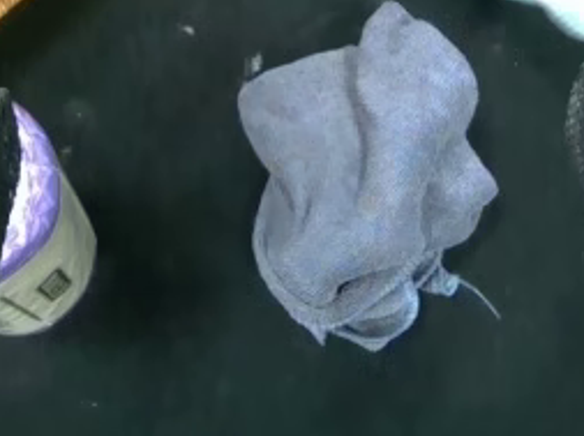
Planning a pinch grasp on the grey cloth: how wide is it?
A) 50 millimetres B) 87 millimetres

B

Estimate the distance from the camera to the grey cloth.
A) 286 millimetres B) 136 millimetres C) 93 millimetres D) 197 millimetres

A

